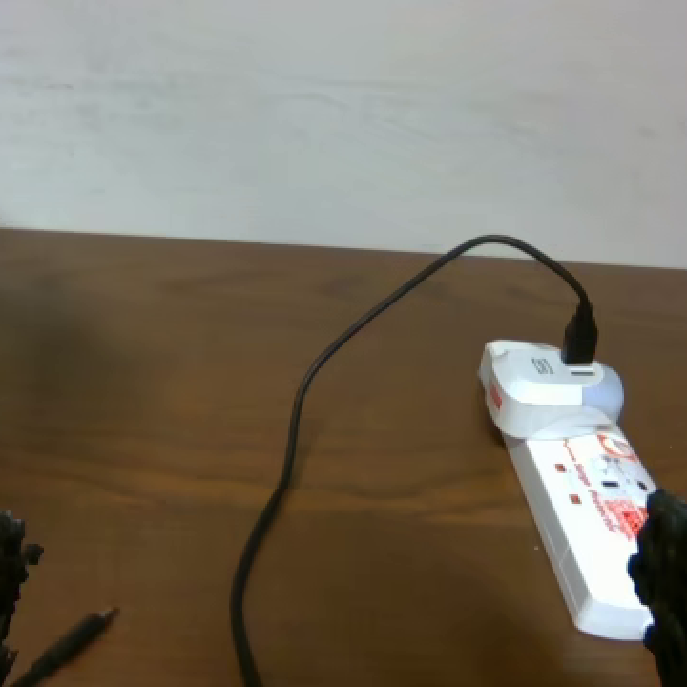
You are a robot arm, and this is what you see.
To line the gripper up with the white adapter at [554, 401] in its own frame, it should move 13.1 centimetres to the right and 10.0 centimetres down.
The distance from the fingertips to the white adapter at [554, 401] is 27.9 centimetres.
